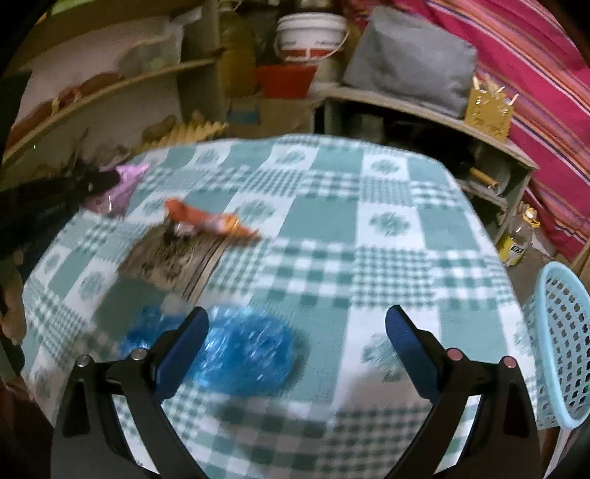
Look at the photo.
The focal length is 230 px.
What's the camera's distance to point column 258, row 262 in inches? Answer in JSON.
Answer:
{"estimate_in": 8.3}
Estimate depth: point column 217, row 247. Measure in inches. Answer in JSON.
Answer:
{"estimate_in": 8.6}
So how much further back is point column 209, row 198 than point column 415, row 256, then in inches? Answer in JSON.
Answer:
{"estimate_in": 3.3}
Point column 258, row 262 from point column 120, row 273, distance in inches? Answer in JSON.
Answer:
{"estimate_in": 6.3}
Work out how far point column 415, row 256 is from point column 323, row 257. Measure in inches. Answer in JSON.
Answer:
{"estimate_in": 3.8}
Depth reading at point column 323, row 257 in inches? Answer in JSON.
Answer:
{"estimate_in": 8.4}
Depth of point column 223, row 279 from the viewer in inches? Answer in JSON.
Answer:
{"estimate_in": 7.8}
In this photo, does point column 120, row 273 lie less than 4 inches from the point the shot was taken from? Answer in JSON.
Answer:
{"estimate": false}
